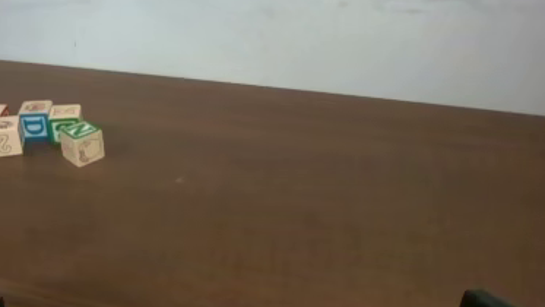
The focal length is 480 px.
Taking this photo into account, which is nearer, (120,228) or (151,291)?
(151,291)

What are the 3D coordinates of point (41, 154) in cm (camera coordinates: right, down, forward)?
(-22.9, 0.1, 45.1)

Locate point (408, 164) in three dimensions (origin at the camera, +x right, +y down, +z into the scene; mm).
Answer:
(135, 11, 493)

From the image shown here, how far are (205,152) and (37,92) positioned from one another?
0.260 m

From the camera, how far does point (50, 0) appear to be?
60.8 cm

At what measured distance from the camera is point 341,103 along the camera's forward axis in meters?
0.614

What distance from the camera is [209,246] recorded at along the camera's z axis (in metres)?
0.363

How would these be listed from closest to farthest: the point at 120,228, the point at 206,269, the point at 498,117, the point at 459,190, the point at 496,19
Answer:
the point at 206,269, the point at 120,228, the point at 459,190, the point at 496,19, the point at 498,117

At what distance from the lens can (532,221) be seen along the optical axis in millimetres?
429

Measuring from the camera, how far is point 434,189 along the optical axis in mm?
460

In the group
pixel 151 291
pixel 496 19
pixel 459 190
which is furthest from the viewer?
pixel 496 19

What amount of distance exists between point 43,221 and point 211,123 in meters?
0.221

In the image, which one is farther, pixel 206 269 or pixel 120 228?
pixel 120 228

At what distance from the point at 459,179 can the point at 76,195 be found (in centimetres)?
36.0

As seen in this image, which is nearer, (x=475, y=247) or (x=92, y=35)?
(x=475, y=247)

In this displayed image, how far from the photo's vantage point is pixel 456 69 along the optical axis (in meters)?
0.603

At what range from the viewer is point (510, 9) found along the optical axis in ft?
1.840

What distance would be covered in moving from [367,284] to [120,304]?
0.171m

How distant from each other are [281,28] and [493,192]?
1.004 feet

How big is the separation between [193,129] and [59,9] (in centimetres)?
27.9

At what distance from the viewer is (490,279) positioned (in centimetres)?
36.3

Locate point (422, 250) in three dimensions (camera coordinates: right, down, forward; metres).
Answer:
(0.115, 0.075, 0.382)

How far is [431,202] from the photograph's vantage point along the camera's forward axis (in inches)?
17.34
